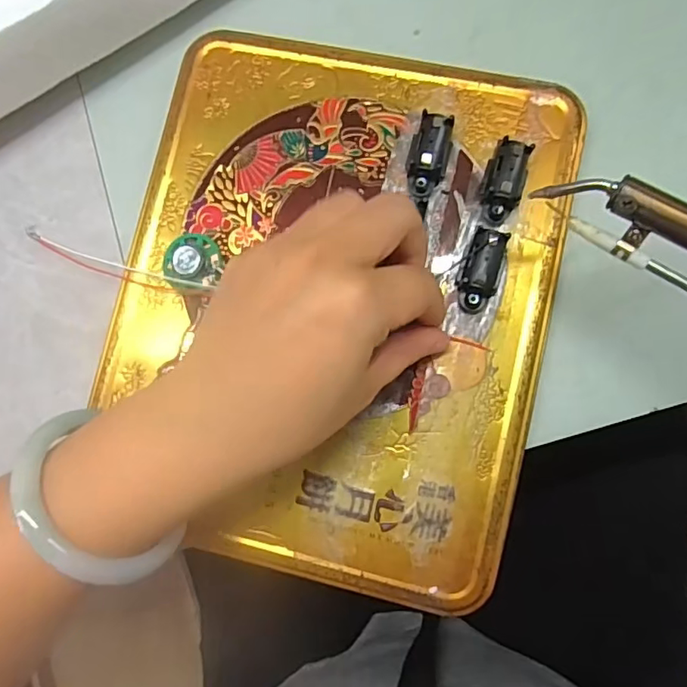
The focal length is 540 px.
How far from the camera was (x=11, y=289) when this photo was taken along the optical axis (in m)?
0.28

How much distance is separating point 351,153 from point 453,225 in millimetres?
58

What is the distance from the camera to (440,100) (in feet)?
0.82

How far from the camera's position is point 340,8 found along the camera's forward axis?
27.1cm

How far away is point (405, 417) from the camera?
0.23 m

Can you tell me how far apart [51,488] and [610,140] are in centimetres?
27.7

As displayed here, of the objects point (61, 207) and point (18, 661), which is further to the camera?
point (61, 207)

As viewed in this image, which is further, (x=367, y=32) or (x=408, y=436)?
(x=367, y=32)

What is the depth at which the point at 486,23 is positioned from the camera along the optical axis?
26.5cm

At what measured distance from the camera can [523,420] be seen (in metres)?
0.23

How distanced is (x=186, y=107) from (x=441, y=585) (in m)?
0.25

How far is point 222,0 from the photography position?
272 mm

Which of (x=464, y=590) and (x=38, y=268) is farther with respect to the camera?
(x=38, y=268)

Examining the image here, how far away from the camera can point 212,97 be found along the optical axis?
0.26 m

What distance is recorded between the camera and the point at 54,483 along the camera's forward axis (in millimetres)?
184

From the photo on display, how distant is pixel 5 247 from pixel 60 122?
71mm

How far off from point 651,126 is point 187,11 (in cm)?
23.3

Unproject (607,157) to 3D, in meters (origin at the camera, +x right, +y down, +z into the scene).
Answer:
(0.123, -0.087, 0.253)

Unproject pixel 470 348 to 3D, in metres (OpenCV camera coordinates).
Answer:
(0.055, 0.002, 0.236)

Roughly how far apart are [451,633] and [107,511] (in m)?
0.28

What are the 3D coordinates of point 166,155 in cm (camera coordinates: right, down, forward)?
(-8.5, -9.0, 26.0)
